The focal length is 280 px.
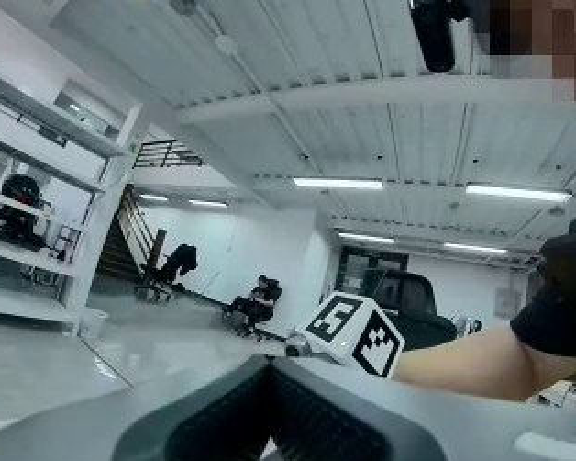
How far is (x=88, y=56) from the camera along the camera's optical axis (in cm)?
221.8

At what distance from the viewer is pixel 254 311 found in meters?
4.989

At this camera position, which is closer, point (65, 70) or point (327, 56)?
point (327, 56)

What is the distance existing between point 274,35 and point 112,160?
2.139 meters

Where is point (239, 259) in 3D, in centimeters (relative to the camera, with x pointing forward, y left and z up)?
(595.4, 105.6, -64.7)

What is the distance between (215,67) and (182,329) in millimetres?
3569

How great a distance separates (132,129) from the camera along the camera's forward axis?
2.859 m

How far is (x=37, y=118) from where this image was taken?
1.923 metres

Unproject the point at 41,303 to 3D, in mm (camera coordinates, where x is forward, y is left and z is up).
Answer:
(2055, 2352, -741)

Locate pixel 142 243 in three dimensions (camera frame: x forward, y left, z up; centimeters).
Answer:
(622.3, 354.6, -33.8)

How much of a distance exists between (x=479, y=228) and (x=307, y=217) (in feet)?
11.049

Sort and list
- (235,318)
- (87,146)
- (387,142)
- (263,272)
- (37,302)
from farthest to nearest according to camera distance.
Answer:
(263,272), (235,318), (387,142), (87,146), (37,302)

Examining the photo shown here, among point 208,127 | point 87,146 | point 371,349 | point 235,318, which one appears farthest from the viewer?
point 235,318

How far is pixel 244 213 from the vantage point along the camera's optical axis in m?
6.151

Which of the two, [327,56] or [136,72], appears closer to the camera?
[327,56]

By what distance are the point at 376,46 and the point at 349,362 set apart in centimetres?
234.7

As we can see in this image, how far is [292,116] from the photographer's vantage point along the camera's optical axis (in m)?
3.067

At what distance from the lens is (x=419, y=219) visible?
515.6 cm

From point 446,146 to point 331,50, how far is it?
5.659 feet

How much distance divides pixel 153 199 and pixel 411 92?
7.334 meters

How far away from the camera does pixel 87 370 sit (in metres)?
1.698

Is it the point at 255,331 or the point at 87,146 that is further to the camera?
the point at 255,331

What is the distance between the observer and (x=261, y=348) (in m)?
4.447
